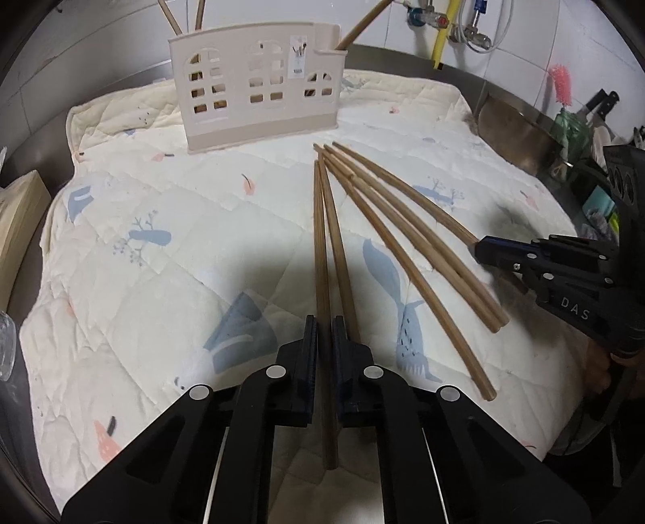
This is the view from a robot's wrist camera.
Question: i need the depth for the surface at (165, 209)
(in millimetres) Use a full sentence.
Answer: The surface at (165, 209) sits 179 mm from the camera.

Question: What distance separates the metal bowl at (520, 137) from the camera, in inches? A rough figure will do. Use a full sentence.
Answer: Seen from the camera, the metal bowl at (520, 137) lies at a depth of 11 in.

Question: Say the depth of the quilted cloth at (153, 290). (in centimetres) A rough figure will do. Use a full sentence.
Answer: In this image, the depth of the quilted cloth at (153, 290) is roughly 13 cm.

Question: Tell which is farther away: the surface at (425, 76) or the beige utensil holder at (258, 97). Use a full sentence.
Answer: Between the surface at (425, 76) and the beige utensil holder at (258, 97), the one lying at greater depth is the surface at (425, 76).

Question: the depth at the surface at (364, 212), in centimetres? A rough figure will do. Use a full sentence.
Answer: The camera sees the surface at (364, 212) at a depth of 19 cm.

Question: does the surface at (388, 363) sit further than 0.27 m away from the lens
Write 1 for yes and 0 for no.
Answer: 0

